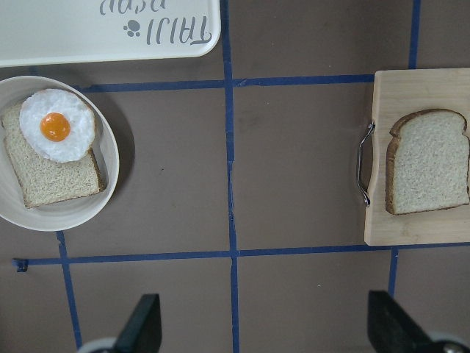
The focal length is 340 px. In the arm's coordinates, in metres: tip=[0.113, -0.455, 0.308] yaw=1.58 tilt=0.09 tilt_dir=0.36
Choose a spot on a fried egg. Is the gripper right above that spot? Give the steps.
Fried egg: pixel (56, 121)
Where the gripper would land: (240, 178)
Offset right in the image ≈ -0.220 m
Offset up in the image ≈ 0.083 m
Image right, in the arm's axes = (cos(yaw), sin(yaw)) = (cos(1.58), sin(1.58)) = (-0.009, 1.000)
Image up, in the arm's axes = (-sin(yaw), cos(yaw)) = (-1.000, -0.009)
Move = offset right × image right + offset up × image up = -0.220 × (-0.009, 1.000) + 0.083 × (-1.000, -0.009) = (-0.081, -0.221) m
Target = tip + move = (0.113, -0.455) + (-0.081, -0.221) = (0.032, -0.676) m
Length of the move = √((-0.081)² + (-0.221)²) = 0.235 m
Lined up (within 0.02 m)? 0.235 ≥ 0.02, so no
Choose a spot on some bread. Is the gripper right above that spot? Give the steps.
Bread: pixel (427, 167)
Where the gripper would land: (240, 178)
Offset right in the image ≈ 0.243 m
Offset up in the image ≈ 0.011 m
Image right, in the arm's axes = (cos(yaw), sin(yaw)) = (cos(1.58), sin(1.58)) = (-0.009, 1.000)
Image up, in the arm's axes = (-sin(yaw), cos(yaw)) = (-1.000, -0.009)
Move = offset right × image right + offset up × image up = 0.243 × (-0.009, 1.000) + 0.011 × (-1.000, -0.009) = (-0.013, 0.243) m
Target = tip + move = (0.113, -0.455) + (-0.013, 0.243) = (0.100, -0.212) m
Length of the move = √((-0.013)² + 0.243²) = 0.243 m
Lined up (within 0.02 m)? 0.243 ≥ 0.02, so no
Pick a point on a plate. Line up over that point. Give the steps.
Plate: pixel (64, 215)
Where the gripper would land: (240, 178)
Offset right in the image ≈ -0.236 m
Offset up in the image ≈ -0.041 m
Image right, in the arm's axes = (cos(yaw), sin(yaw)) = (cos(1.58), sin(1.58)) = (-0.009, 1.000)
Image up, in the arm's axes = (-sin(yaw), cos(yaw)) = (-1.000, -0.009)
Move = offset right × image right + offset up × image up = -0.236 × (-0.009, 1.000) + (-0.041) × (-1.000, -0.009) = (0.043, -0.236) m
Target = tip + move = (0.113, -0.455) + (0.043, -0.236) = (0.156, -0.691) m
Length of the move = √(0.043² + (-0.236)²) = 0.240 m
Lined up before moving (within 0.02 m)? 0.240 ≥ 0.02, so no
